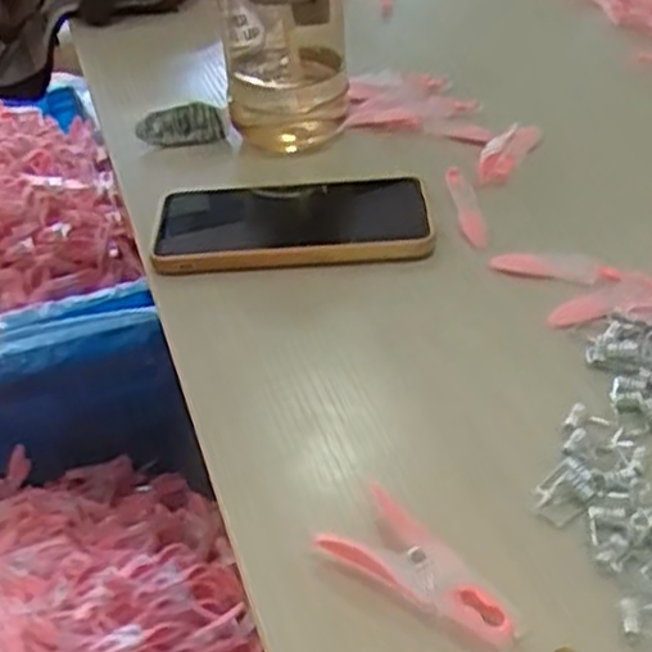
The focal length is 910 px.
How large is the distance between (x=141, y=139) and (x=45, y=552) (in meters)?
0.436

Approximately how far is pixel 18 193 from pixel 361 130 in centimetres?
70.7

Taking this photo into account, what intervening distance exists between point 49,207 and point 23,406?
0.322 metres

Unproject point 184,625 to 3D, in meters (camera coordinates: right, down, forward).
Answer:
(-0.120, 0.253, 0.779)

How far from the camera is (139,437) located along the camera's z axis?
1.083 m

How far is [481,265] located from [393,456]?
15.1cm

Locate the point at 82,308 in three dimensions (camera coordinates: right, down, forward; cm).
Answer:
(-26.8, -1.9, 100.7)

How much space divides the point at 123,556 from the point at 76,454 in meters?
0.250

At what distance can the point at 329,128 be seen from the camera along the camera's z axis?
0.599m

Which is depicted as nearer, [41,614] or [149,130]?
[149,130]

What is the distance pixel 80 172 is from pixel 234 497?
776mm

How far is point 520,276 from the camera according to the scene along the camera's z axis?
49.4 cm

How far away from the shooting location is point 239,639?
78.9 cm

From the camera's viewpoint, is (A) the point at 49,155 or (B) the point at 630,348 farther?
(A) the point at 49,155

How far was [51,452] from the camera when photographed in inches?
41.66

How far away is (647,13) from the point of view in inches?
28.36

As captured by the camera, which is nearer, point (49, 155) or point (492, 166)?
point (492, 166)

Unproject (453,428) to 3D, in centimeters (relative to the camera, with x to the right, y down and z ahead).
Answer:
(7.9, 6.3, 57.0)

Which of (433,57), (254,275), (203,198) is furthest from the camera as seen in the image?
(433,57)

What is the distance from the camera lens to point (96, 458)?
3.552ft

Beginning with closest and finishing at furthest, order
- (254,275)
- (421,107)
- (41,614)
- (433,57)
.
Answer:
1. (254,275)
2. (421,107)
3. (41,614)
4. (433,57)

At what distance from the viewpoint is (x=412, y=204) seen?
0.545 m

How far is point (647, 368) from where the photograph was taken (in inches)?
16.44
